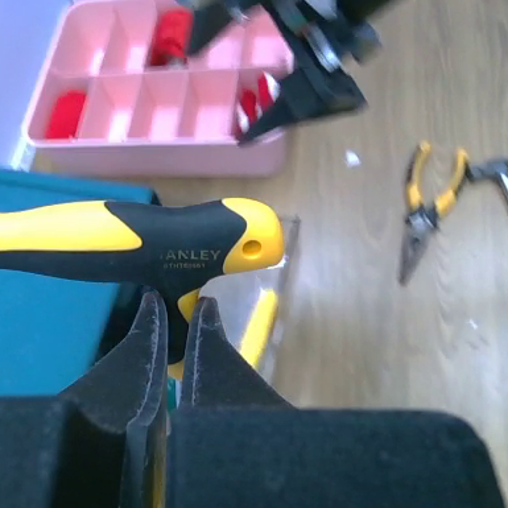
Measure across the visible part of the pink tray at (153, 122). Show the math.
True size ≈ 26.1 cm
Opposite edges: (37, 85), (252, 85)
Size in pixels = 252 - 37 = 215 px
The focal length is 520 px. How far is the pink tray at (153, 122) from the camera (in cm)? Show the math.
Distance = focal length * true size / size in pixels = 520 * 26.1 / 215 = 63.1 cm
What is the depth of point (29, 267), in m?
0.129
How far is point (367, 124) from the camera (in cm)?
60.5
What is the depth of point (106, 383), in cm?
8.5
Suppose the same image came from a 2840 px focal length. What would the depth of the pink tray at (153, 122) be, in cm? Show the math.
Distance = focal length * true size / size in pixels = 2840 * 26.1 / 215 = 344.8 cm
